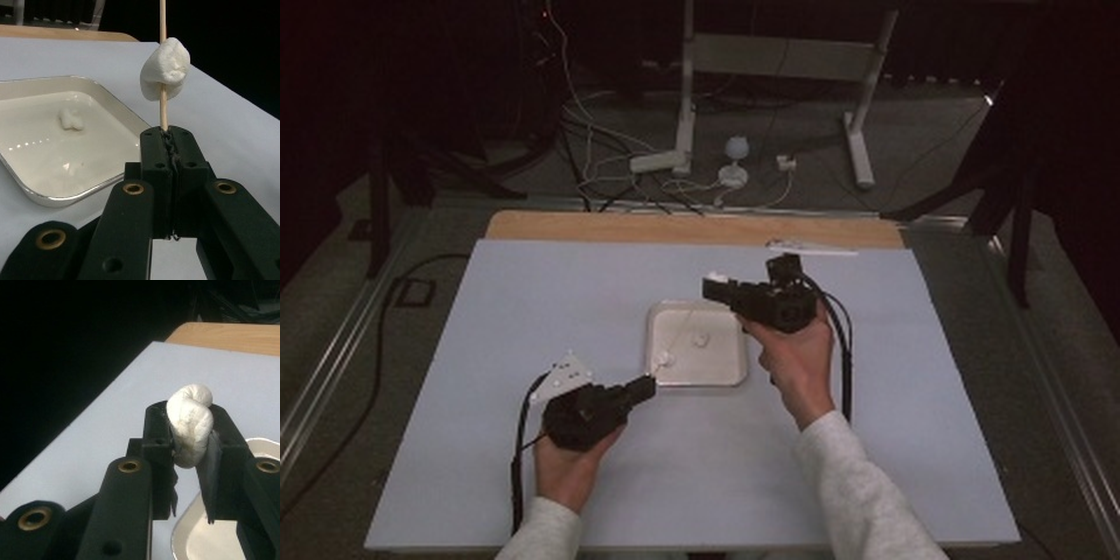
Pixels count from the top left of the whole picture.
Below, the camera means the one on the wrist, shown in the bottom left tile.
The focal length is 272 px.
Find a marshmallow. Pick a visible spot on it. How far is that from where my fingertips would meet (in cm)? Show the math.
Where the fingertips would meet: pixel (177, 426), depth ≈ 11.2 cm
Marshmallow: pixel (191, 425), depth ≈ 9.1 cm
Ahead = object depth - fingertip depth = 9.1 - 11.2 = -2.1 cm
Right of the fingertips ≈ 0.3 cm
Down from the fingertips ≈ -0.2 cm
Total distance = √(ahead² + right² + down²) = √((-2.1)² + 0.3² + (-0.2)²) = 2.1 cm
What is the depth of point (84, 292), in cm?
88.0
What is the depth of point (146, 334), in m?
1.06
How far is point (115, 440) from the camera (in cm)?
41.8
